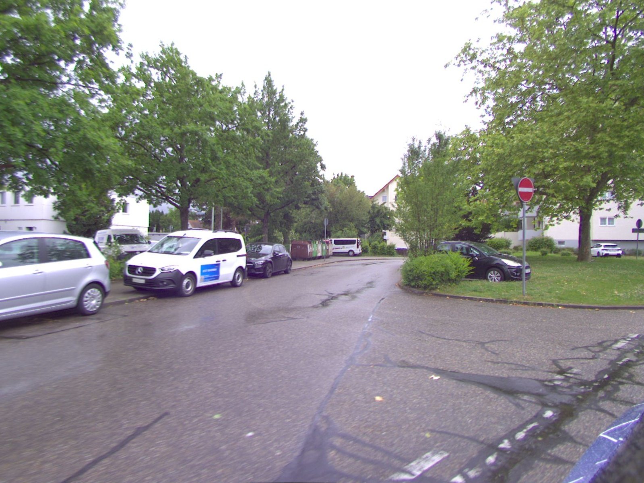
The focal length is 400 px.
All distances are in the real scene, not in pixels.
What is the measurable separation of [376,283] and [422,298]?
3569 mm

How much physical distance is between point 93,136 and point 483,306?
10.8 meters

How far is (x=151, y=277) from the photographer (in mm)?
9946

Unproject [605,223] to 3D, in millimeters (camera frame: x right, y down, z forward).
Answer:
(30874, -1862, 46132)

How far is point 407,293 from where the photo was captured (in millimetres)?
11791

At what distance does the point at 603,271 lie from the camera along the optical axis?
647 inches

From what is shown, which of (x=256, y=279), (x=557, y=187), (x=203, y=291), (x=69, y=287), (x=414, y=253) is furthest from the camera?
(x=557, y=187)

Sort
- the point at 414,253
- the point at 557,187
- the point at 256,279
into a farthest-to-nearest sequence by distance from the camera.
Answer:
the point at 557,187 > the point at 256,279 > the point at 414,253

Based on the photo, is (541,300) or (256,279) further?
(256,279)

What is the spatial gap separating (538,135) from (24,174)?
1912 centimetres

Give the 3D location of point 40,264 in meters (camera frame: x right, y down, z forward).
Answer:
(-4.90, 0.39, 6.60)

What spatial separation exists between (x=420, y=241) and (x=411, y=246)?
46cm

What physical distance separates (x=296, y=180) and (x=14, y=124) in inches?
787

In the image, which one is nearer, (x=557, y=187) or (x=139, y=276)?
(x=139, y=276)

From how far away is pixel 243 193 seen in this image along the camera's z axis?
23.5m

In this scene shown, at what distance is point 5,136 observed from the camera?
28.0 ft

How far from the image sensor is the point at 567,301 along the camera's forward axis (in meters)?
9.83

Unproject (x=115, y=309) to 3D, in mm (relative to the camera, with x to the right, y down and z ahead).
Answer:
(-4370, 1385, 8173)

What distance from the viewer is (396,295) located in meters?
11.2

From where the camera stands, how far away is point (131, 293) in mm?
10021

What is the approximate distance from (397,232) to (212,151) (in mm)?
7987

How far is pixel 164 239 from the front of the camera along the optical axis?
1174 centimetres

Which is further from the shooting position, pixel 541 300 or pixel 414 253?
pixel 414 253
